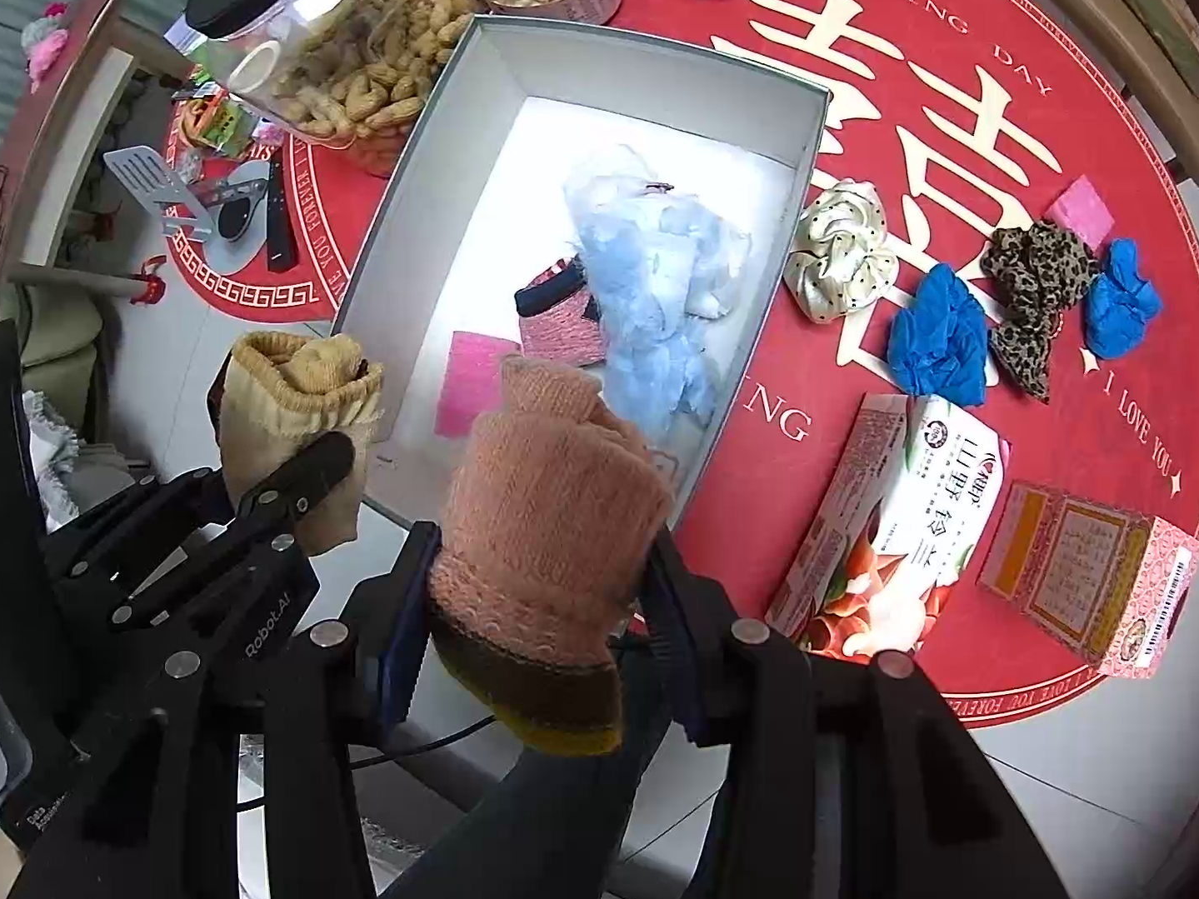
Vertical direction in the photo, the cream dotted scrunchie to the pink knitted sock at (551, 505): down.
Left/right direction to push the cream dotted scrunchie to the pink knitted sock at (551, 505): left.
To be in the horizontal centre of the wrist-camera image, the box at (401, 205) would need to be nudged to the right.
